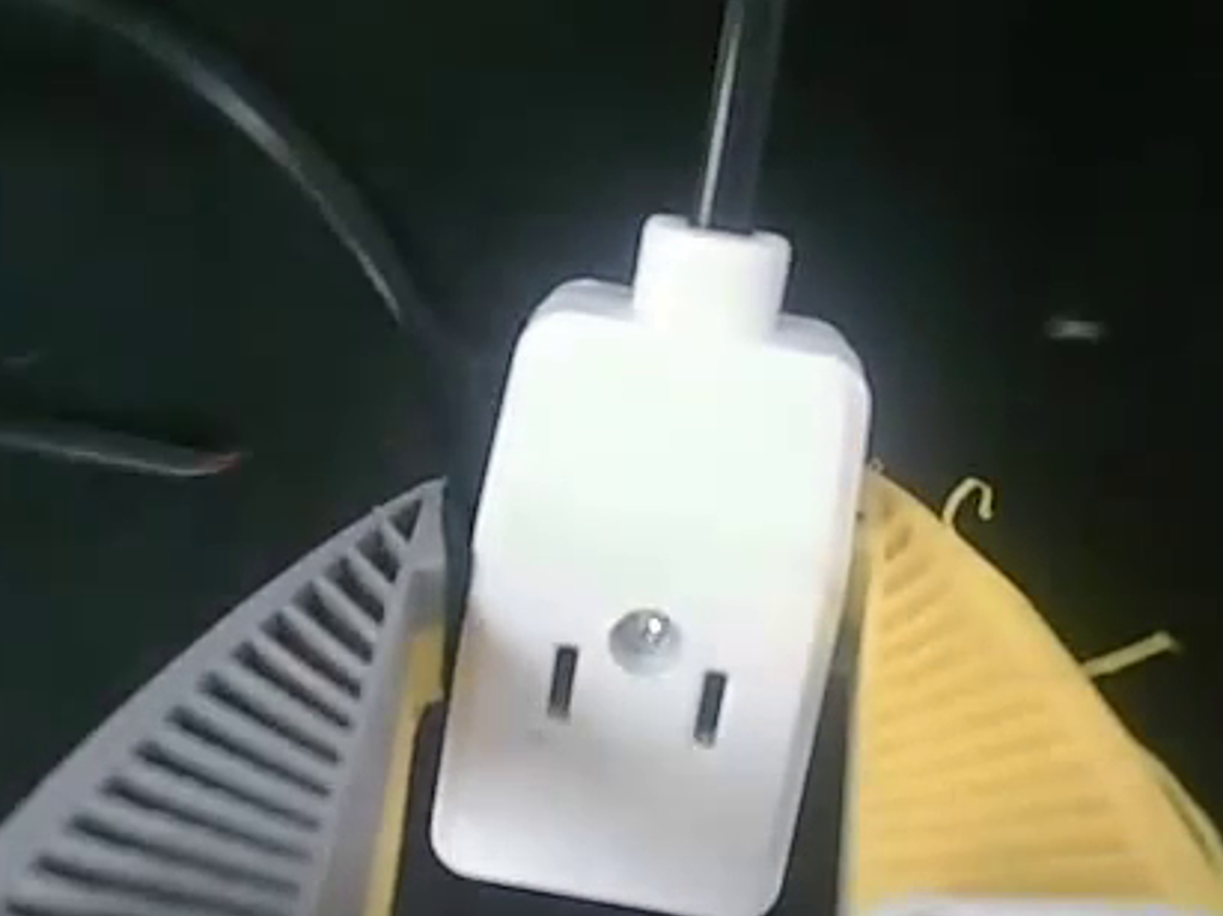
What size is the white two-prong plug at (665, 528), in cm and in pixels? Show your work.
True size ≈ 6.1 cm
Endpoints: (600, 899), (717, 234)
Size in the image = √((717 - 600)² + (899 - 234)²) = 675 px
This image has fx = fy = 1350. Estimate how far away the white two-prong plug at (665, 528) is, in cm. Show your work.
Distance from the camera = focal length · true size / size in the image = 1350 · 6.1 / 675 = 12.2 cm
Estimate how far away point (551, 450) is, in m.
0.12
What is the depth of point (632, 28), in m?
0.20
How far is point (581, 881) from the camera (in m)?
0.12
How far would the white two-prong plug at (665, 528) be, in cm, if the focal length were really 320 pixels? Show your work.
Distance from the camera = focal length · true size / size in the image = 320 · 6.1 / 675 = 2.9 cm
